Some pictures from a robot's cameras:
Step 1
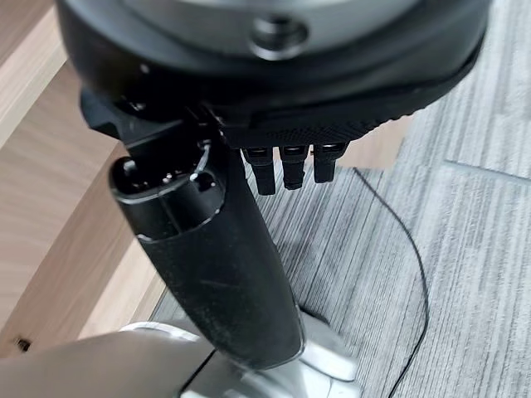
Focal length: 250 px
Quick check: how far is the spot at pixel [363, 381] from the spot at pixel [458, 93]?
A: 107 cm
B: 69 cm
B: 69 cm
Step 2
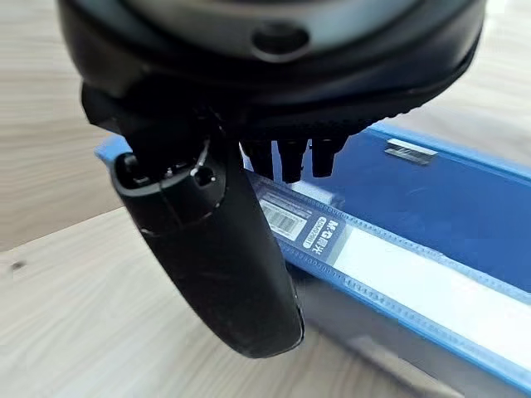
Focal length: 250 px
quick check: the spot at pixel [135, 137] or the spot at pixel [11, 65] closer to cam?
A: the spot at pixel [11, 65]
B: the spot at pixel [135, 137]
B: the spot at pixel [135, 137]
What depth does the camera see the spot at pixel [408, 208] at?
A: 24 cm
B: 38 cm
A: 24 cm
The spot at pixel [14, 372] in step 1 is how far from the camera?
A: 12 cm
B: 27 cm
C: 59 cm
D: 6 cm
A: 12 cm
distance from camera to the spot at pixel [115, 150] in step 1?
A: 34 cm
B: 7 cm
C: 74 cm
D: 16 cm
C: 74 cm
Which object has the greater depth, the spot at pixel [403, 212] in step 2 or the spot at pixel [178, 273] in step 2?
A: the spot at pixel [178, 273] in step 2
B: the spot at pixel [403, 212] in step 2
B: the spot at pixel [403, 212] in step 2
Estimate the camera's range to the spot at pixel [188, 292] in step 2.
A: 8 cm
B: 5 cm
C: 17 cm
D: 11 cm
A: 8 cm
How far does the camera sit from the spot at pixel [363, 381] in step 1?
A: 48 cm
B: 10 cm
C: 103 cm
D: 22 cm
A: 48 cm
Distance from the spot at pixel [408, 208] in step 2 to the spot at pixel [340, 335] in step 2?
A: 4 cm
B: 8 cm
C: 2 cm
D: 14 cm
D: 14 cm
